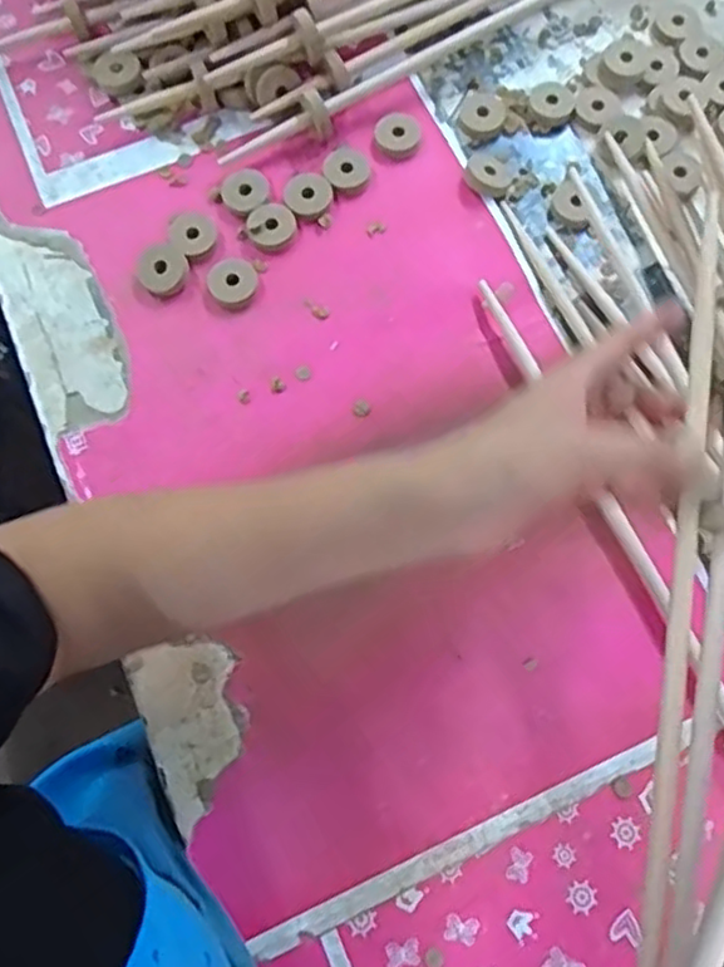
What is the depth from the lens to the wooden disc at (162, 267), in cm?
54.0
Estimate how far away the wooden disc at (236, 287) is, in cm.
54.0
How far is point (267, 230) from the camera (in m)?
0.549
